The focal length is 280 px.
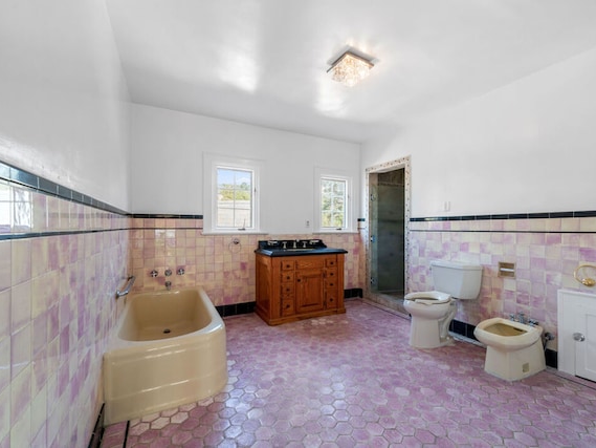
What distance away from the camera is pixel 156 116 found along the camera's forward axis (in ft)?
10.6

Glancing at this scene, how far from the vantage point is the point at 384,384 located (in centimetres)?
197

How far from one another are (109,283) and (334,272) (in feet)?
7.78

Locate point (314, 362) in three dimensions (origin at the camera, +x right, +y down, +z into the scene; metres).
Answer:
(0.15, 1.16, 2.30)

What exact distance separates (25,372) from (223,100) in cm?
278

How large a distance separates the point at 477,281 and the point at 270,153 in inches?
113

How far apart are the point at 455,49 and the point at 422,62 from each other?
24 centimetres

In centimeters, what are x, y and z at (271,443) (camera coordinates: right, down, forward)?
(-13, 117, 148)

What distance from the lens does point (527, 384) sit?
6.33ft

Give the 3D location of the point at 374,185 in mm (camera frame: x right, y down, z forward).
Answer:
(1204, -603, 4241)

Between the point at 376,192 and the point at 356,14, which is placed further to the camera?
the point at 376,192

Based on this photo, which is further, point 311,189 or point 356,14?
point 311,189

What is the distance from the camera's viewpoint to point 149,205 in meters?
3.21

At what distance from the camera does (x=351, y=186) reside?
4.35 m

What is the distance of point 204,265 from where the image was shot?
3.38 m

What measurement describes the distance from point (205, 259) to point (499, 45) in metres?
3.43

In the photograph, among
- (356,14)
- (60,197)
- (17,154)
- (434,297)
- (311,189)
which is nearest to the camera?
(17,154)

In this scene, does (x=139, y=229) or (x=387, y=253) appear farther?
(x=387, y=253)

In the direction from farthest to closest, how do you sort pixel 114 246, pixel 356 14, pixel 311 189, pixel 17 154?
pixel 311 189
pixel 114 246
pixel 356 14
pixel 17 154

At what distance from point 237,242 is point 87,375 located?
2.26m

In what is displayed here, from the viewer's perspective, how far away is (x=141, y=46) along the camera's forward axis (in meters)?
2.13

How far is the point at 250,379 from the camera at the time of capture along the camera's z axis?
2.09m

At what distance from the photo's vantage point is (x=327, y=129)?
3.80 metres
